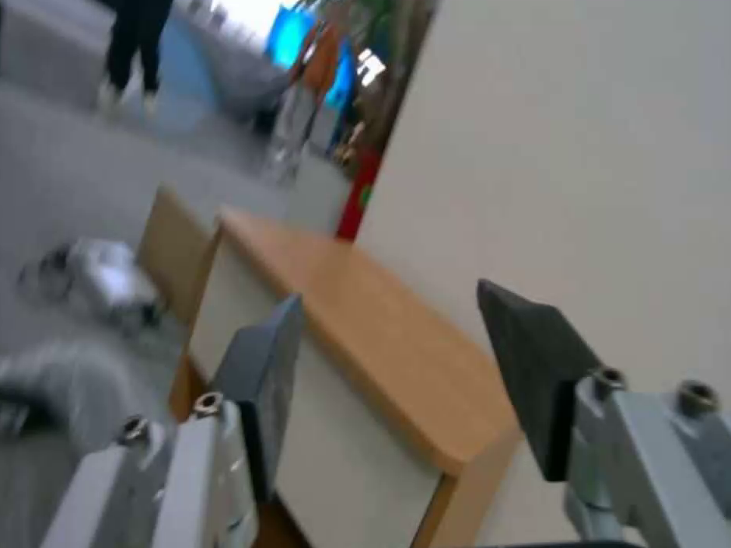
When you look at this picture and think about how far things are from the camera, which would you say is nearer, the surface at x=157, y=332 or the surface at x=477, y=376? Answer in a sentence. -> It looks like the surface at x=477, y=376 is nearer.
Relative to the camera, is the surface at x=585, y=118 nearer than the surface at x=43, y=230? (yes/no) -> yes
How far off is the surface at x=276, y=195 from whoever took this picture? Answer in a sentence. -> Its depth is about 294.2 cm.
